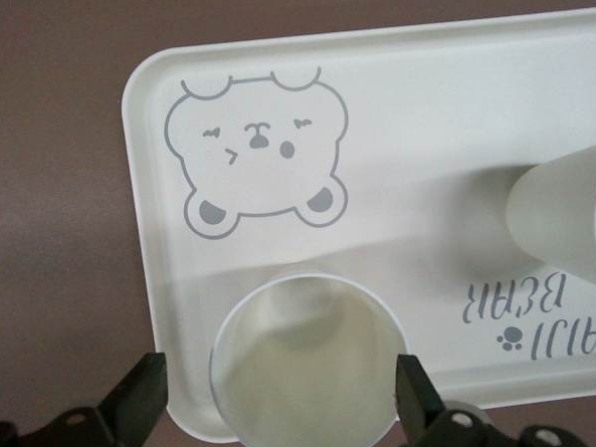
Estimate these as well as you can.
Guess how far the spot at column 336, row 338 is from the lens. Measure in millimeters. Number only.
222
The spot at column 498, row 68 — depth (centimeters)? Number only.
22.2
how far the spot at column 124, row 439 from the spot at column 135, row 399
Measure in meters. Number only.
0.012
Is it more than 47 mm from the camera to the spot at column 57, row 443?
yes
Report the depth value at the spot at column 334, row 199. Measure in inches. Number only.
8.9
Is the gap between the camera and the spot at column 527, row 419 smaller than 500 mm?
yes
